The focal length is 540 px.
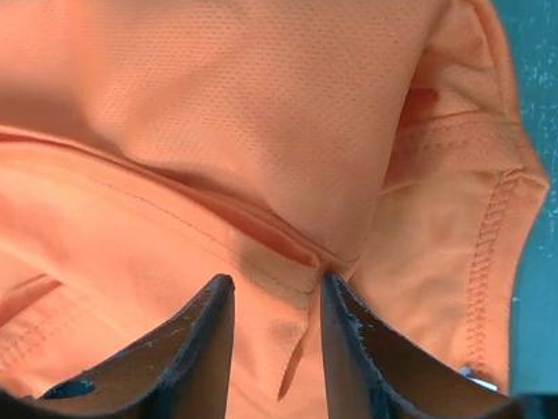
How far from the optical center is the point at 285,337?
0.522 ft

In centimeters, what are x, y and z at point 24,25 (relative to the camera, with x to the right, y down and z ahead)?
(-7.7, -5.5, 16.2)

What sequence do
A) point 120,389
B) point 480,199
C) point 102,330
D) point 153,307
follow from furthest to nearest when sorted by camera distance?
point 102,330 → point 153,307 → point 480,199 → point 120,389

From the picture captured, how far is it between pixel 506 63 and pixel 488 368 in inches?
3.83

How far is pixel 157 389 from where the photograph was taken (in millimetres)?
73

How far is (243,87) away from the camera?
13.1 centimetres

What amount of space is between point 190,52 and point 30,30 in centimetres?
6.0

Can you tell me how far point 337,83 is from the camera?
122 mm

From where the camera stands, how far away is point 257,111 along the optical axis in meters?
0.13

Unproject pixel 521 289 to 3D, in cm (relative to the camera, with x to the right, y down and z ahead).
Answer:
(7.4, 2.4, 16.3)

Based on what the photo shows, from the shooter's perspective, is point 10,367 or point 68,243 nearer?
point 68,243

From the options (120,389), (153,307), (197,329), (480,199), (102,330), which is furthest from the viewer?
(102,330)

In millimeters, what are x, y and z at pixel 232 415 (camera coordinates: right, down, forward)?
(-17, 77, 201)

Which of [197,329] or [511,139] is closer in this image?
[197,329]

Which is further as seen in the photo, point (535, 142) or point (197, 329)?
point (535, 142)

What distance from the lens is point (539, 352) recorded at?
0.17m

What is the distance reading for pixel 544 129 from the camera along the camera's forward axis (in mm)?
142

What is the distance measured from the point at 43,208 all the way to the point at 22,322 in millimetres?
56

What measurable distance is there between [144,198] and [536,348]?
0.428 feet

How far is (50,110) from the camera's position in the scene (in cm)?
16.5

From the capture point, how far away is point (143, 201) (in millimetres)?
156

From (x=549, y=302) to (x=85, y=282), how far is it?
15.0cm

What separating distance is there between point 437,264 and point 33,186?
13.0 centimetres
